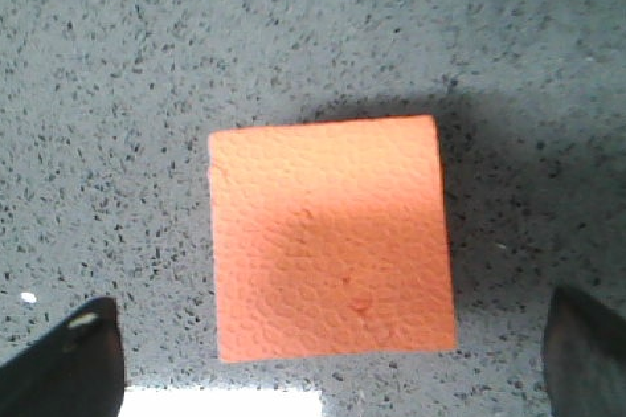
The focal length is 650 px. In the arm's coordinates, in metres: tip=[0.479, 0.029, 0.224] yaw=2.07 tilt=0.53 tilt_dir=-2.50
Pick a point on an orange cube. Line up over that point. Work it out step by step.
Orange cube: pixel (332, 238)
Where the gripper would land: (363, 322)
Error right in the picture: about -0.008 m
Error up in the picture: about 0.021 m
Picture right, in the arm's axes = (cos(yaw), sin(yaw)) = (cos(2.07), sin(2.07)) = (-0.479, 0.878)
Picture up, in the arm's axes = (-sin(yaw), cos(yaw)) = (-0.878, -0.479)
Move = error right * picture right + error up * picture up = -0.008 * (-0.479, 0.878) + 0.021 * (-0.878, -0.479) = (-0.015, -0.017) m
New position = tip + move = (0.479, 0.029) + (-0.015, -0.017) = (0.464, 0.012) m
Distance to move = sqrt((-0.015)^2 + (-0.017)^2) = 0.023 m
Lined up already (within 0.02 m)? 0.023 >= 0.02, so no
